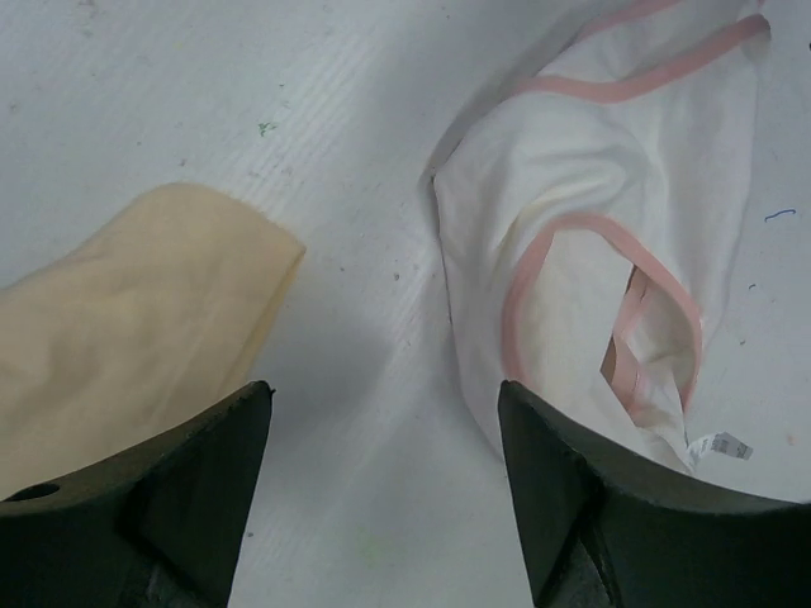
If the gripper was sweeping rightward in the camera view to line up with the pink-and-white underwear seen at 596,253 and stopped now, which describes its error, overshot or stopped short?
Stopped short.

Starting at the beige underwear seen at 114,329 and applying the offset to the pink-and-white underwear seen at 596,253 twice, on which side of the pink-and-white underwear seen at 596,253 do you land, right or left?
Right.

